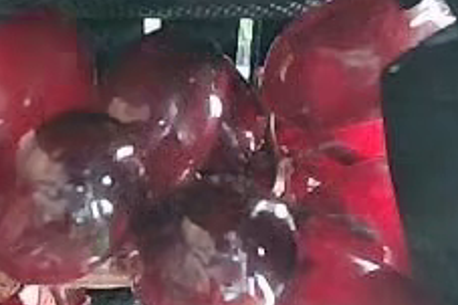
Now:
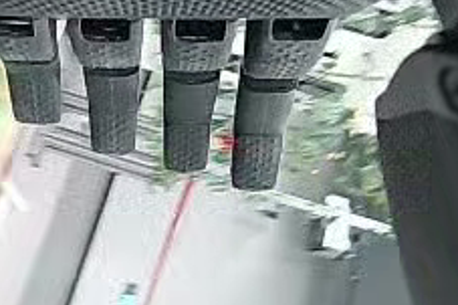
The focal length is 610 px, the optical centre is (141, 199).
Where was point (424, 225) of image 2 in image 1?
on the gripper
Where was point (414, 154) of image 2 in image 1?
on the gripper
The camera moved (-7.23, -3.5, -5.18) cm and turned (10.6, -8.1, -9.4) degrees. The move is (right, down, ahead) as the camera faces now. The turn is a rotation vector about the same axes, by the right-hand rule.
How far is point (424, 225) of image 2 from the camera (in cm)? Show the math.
Match in image 1: it moves with the camera, so can't triangulate
Depth by eye ≈ 7.0 cm
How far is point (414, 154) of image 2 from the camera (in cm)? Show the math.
Match in image 1: it moves with the camera, so can't triangulate
Depth by eye ≈ 6.7 cm
